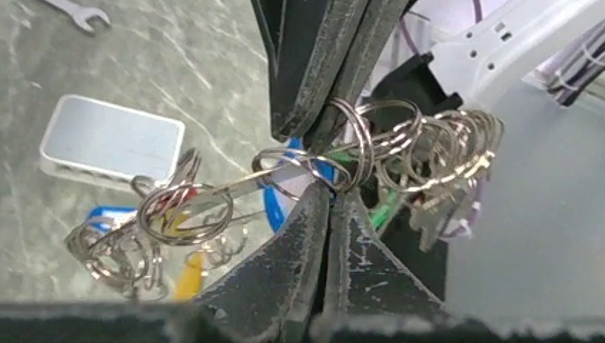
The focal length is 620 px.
Operator: Estimate depth: the point at (x=26, y=190).
Robot: 19.9 inches.
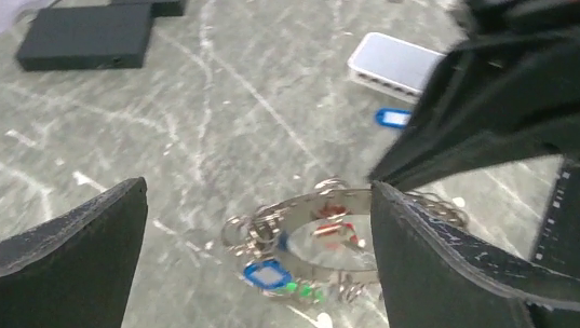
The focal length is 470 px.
Operator: Estimate depth: the point at (x=78, y=194).
Robot: 18.8 inches.
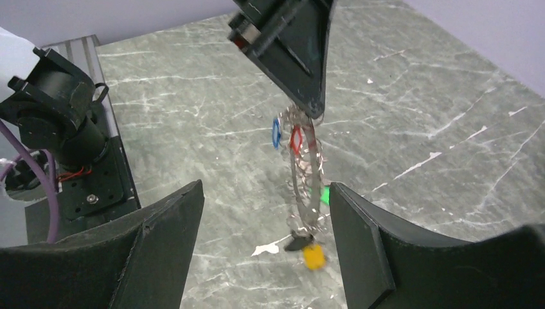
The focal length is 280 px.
Operator: Estimate depth: the point at (x=367, y=185).
Robot: 15.6 inches.
